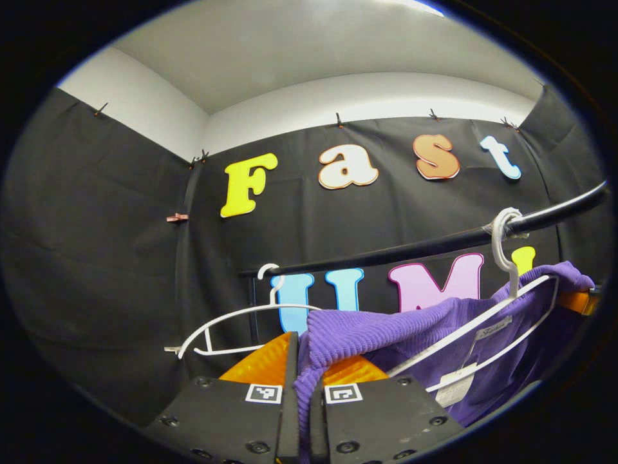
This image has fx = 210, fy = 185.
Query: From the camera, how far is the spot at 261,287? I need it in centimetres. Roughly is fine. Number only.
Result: 73
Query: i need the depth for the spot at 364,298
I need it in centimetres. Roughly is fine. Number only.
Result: 61
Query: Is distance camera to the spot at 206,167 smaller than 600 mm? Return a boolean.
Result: False
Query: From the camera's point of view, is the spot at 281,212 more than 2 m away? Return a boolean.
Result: False
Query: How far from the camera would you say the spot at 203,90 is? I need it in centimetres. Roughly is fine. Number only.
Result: 131
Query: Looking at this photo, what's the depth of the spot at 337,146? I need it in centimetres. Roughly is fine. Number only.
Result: 82
